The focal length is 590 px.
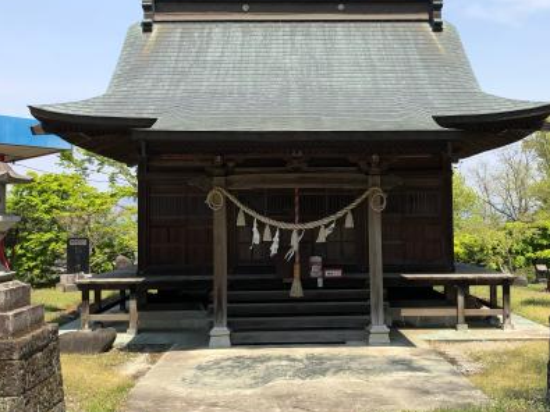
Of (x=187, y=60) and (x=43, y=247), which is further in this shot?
(x=43, y=247)

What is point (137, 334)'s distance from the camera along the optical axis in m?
12.1

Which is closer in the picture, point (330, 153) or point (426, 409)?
point (426, 409)

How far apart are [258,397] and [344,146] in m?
4.41

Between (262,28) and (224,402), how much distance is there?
11.1 metres

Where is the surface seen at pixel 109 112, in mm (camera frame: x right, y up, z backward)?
(-3234, 1848, -11712)

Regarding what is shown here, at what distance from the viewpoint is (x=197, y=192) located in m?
12.9

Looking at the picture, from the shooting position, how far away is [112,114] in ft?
36.0

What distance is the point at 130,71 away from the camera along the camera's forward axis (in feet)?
46.8

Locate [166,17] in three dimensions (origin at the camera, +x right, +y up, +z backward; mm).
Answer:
(-2903, 5068, -15876)

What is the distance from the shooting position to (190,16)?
628 inches

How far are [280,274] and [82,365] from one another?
4.66 m

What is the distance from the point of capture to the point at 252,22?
1594cm

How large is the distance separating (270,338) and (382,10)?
31.6ft

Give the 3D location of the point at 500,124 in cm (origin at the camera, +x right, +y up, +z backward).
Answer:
(420, 152, -1078)

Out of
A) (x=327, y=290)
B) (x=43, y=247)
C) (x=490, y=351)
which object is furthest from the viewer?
(x=43, y=247)

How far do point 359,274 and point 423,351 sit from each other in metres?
2.63

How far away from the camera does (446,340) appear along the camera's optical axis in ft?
36.5

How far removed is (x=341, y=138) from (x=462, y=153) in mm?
5704

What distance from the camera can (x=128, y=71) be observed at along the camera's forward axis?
14.3m

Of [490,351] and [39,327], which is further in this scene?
[490,351]

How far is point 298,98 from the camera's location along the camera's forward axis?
40.7 feet

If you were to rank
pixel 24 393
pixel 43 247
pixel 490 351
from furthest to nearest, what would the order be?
pixel 43 247 > pixel 490 351 > pixel 24 393
